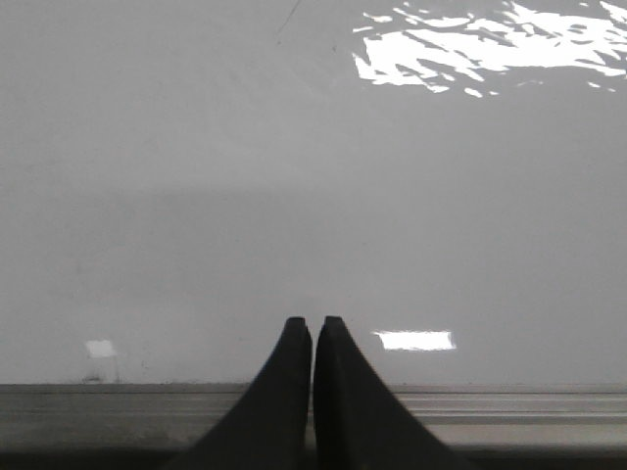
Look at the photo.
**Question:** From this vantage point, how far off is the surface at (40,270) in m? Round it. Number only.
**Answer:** 0.16

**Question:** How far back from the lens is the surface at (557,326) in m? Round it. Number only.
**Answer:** 0.15

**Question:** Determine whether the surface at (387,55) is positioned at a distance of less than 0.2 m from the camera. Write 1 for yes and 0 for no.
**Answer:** 1

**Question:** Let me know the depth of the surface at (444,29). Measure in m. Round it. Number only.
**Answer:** 0.17

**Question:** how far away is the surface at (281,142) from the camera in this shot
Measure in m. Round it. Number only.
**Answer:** 0.16

